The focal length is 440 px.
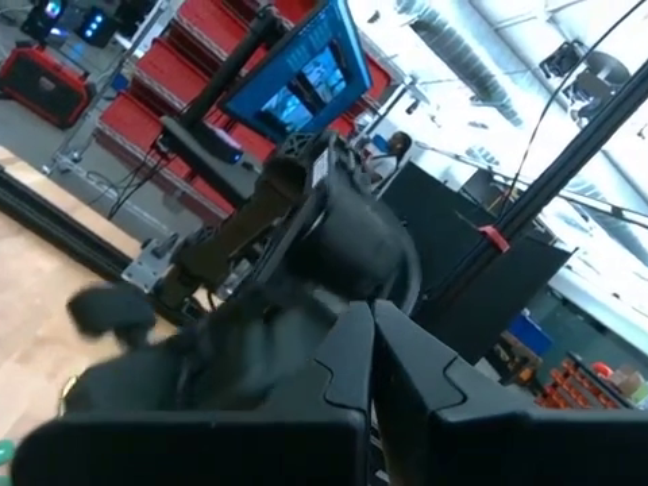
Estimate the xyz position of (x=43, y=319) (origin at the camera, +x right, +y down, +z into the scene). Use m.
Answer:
(-0.336, 0.092, 0.526)

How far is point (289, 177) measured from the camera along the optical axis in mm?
504

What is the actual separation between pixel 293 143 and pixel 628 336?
521.2 cm

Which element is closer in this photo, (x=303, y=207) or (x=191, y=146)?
(x=303, y=207)

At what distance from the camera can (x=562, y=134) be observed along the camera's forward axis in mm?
3662

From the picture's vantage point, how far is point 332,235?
0.253m

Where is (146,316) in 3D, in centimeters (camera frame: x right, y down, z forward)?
(-12.9, 5.4, 32.0)

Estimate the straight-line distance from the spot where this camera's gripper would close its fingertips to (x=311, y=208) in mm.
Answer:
153

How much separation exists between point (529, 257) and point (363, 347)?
3314mm

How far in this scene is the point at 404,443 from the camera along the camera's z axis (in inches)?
2.91

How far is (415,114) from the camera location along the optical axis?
14.953 feet

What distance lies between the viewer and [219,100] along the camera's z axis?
112.0 centimetres

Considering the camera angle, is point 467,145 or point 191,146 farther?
point 467,145

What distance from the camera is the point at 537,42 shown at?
3578 mm

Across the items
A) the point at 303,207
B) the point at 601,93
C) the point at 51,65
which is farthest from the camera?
the point at 51,65

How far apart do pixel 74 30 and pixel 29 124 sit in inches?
86.65

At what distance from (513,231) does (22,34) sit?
4700mm

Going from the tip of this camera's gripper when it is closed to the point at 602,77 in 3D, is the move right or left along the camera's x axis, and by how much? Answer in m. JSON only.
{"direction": "right", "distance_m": 1.419}

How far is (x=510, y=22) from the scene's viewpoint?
3578mm

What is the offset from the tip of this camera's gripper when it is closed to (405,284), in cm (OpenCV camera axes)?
(4.0, 0.6, 16.9)

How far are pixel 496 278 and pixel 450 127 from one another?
81.07 inches

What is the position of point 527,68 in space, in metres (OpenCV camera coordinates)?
(1.782, -1.532, 3.795)

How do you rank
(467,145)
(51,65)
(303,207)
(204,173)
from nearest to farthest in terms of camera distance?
(303,207) → (204,173) → (51,65) → (467,145)

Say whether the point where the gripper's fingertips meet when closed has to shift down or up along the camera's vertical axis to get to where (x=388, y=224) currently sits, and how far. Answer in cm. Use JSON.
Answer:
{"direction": "up", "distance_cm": 3.1}

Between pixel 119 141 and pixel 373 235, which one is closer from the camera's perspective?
pixel 373 235

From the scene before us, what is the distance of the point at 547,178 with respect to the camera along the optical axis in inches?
27.23

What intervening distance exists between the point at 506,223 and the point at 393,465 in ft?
2.277
